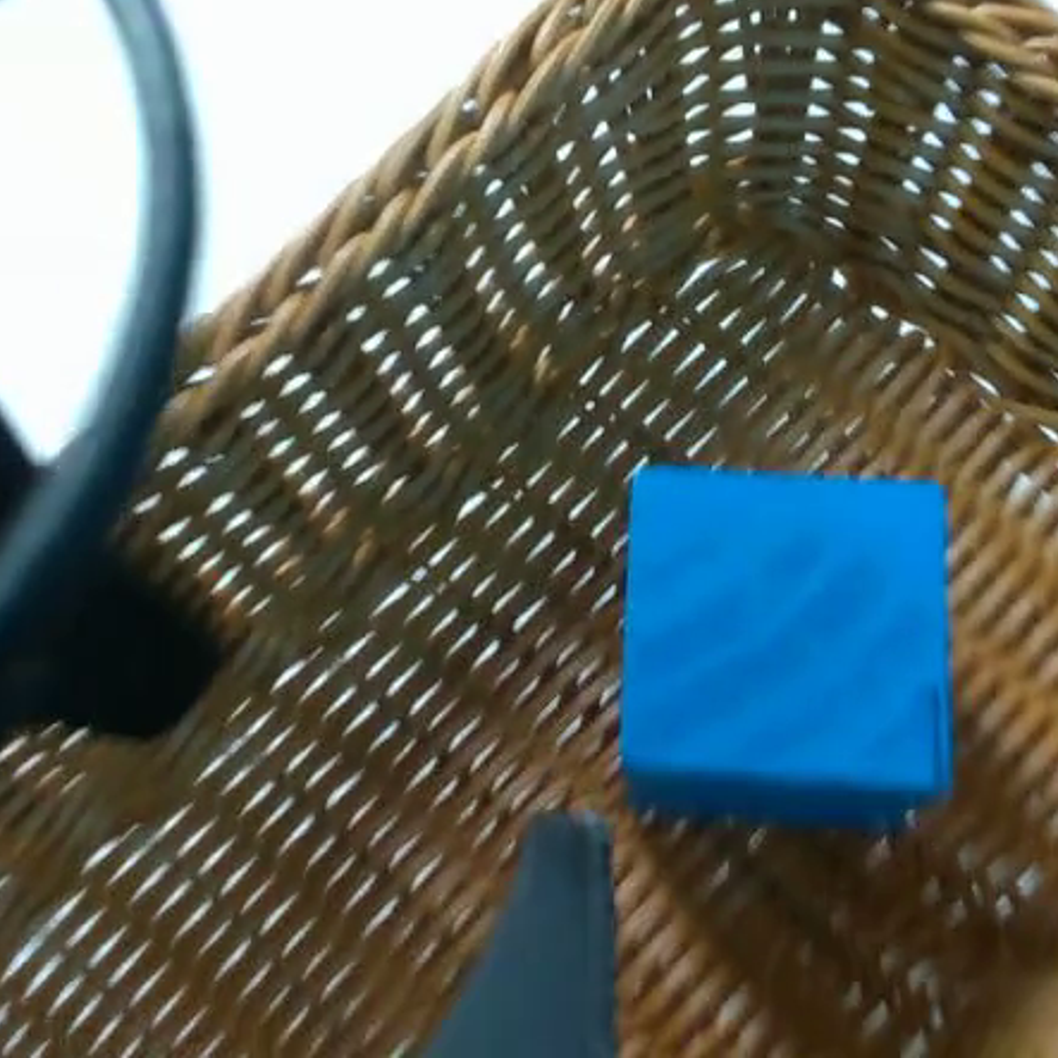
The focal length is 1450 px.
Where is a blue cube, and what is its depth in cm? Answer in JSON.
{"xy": [786, 598], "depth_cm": 25.3}
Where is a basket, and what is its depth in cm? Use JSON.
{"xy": [791, 197], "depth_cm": 37.2}
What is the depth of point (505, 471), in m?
0.369
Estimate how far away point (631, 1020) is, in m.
0.314
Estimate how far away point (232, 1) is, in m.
0.541
